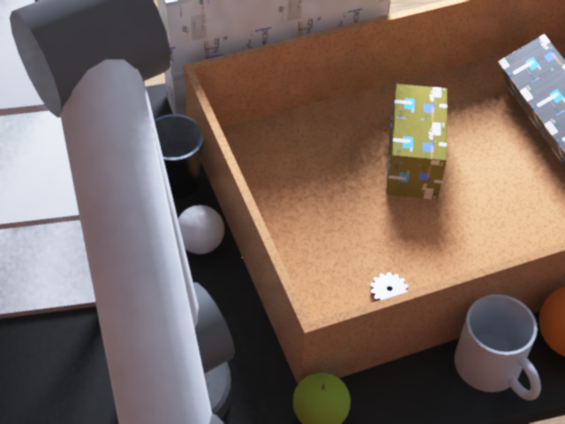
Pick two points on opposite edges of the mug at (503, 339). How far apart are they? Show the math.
Physical size: about 10.4 cm
Opposite edges: (493, 392), (512, 298)
Size in the image = sqrt((512 - 493)^2 + (392 - 298)^2) = 96 px
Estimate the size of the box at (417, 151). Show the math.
Physical size: about 13.9 cm
Opposite edges: (415, 197), (421, 87)
Size in the image = sqrt((421 - 415)^2 + (197 - 87)^2) = 110 px
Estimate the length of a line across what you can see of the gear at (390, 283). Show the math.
Physical size: about 4.2 cm
Opposite edges: (370, 290), (404, 279)
Size in the image = sqrt((404 - 370)^2 + (290 - 279)^2) = 36 px
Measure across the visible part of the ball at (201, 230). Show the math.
Physical size: about 5.4 cm
Opposite edges: (196, 206), (207, 252)
Size in the image = sqrt((207 - 196)^2 + (252 - 206)^2) = 47 px
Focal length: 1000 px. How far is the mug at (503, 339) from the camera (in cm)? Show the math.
Distance from the camera = focal length * physical size / size in the image = 1000 * 10.4 / 96 = 108.3 cm
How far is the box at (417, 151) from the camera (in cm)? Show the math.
Distance from the camera = focal length * physical size / size in the image = 1000 * 13.9 / 110 = 126.4 cm
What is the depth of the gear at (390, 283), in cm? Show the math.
Distance from the camera = focal length * physical size / size in the image = 1000 * 4.2 / 36 = 116.7 cm
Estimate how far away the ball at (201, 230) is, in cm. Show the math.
Distance from the camera = focal length * physical size / size in the image = 1000 * 5.4 / 47 = 114.9 cm
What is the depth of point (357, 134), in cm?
130.8
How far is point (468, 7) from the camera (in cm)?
130.8
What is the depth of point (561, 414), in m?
1.096
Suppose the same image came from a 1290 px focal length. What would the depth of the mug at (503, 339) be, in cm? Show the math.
Distance from the camera = focal length * physical size / size in the image = 1290 * 10.4 / 96 = 139.8 cm
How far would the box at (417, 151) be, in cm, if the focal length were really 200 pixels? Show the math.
Distance from the camera = focal length * physical size / size in the image = 200 * 13.9 / 110 = 25.3 cm
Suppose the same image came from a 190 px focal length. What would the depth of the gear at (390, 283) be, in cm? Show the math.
Distance from the camera = focal length * physical size / size in the image = 190 * 4.2 / 36 = 22.2 cm
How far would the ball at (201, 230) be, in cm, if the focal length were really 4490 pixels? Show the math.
Distance from the camera = focal length * physical size / size in the image = 4490 * 5.4 / 47 = 515.9 cm
